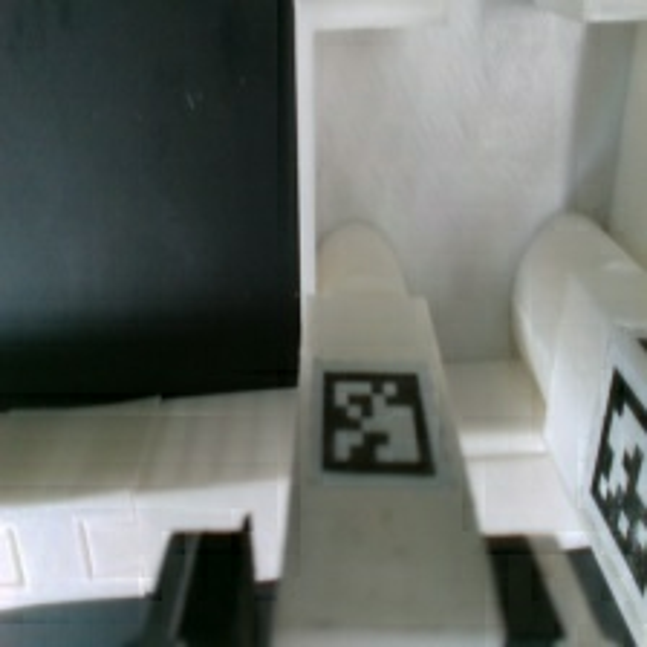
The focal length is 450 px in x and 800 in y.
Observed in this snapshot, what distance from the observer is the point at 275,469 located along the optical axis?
13.0cm

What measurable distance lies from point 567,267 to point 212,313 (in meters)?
0.106

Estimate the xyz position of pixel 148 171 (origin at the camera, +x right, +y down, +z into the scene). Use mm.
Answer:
(-53, -24, 136)

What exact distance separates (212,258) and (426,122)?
0.227 ft

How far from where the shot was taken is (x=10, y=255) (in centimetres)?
14.0

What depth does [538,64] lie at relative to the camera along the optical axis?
0.434 ft

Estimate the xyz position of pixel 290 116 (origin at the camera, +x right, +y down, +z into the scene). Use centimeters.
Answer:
(-1.1, -3.3, 13.4)

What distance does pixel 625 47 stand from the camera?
133 millimetres

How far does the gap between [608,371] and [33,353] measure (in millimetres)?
165

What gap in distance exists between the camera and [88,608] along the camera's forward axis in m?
0.173

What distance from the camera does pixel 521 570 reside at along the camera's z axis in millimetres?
74

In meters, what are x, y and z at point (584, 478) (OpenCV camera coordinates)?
(0.063, 0.022, 0.112)

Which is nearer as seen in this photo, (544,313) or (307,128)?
(307,128)

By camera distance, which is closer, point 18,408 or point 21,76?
point 21,76

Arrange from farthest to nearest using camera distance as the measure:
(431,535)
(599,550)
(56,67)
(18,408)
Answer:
(18,408), (56,67), (599,550), (431,535)

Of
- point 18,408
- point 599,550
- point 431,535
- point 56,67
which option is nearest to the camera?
point 431,535

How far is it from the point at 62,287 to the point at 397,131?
10.7cm

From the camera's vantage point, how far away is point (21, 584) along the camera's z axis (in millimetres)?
130

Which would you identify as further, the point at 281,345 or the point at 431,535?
the point at 281,345

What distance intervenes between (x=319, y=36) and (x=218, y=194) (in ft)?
0.132

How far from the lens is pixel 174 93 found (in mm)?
131

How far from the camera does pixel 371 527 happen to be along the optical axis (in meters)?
0.065

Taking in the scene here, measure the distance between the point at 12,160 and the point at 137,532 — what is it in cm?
7.1
